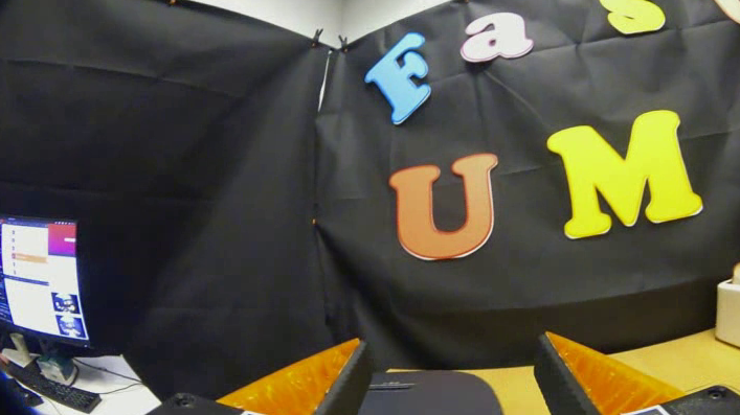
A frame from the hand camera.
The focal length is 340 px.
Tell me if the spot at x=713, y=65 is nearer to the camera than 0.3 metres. No.
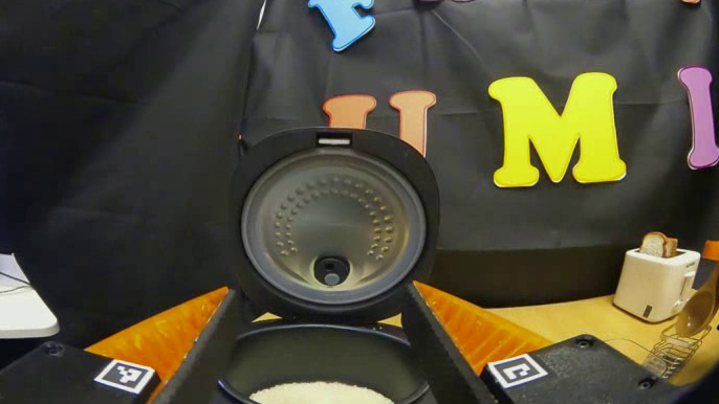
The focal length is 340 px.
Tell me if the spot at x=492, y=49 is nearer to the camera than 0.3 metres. No.
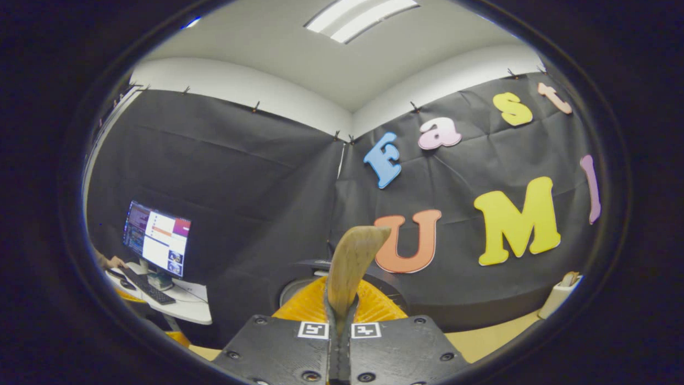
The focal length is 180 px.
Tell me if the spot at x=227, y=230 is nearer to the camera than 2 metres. Yes.
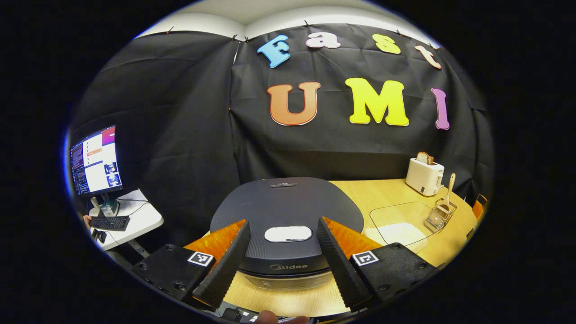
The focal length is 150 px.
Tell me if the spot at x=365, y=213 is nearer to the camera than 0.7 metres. Yes.
